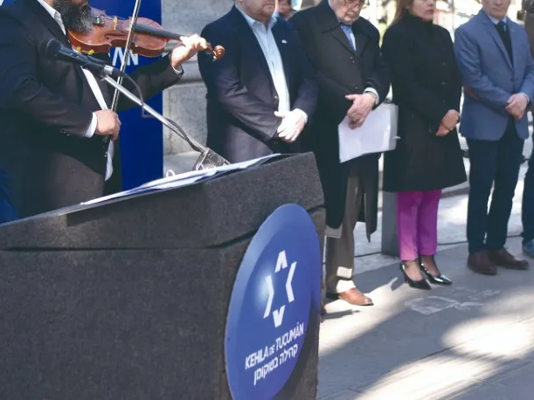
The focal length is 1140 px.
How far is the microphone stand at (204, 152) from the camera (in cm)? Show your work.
Edges: (102, 78), (222, 166)
True span ≈ 44.6 cm
Span in pixels = √((222 − 102)² + (166 − 78)²) = 149 px
Depth = focal length × true span ÷ span in pixels = 1140 × 44.6 ÷ 149 = 341.2 cm
